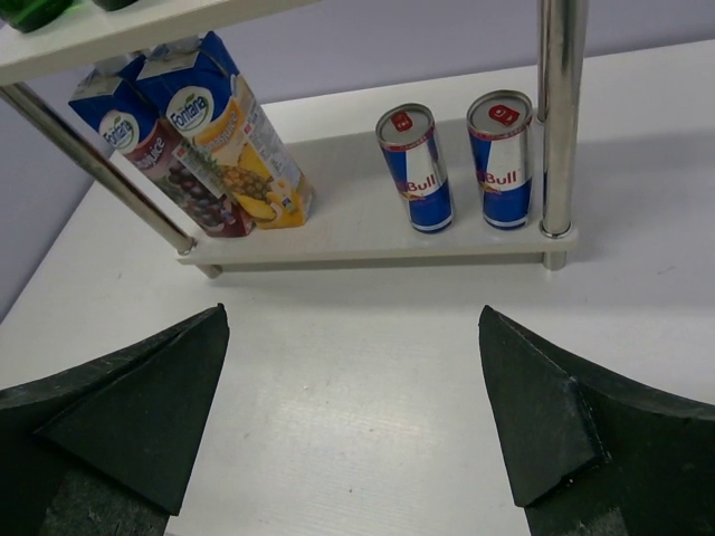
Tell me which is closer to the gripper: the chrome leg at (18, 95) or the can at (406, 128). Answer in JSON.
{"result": "can"}

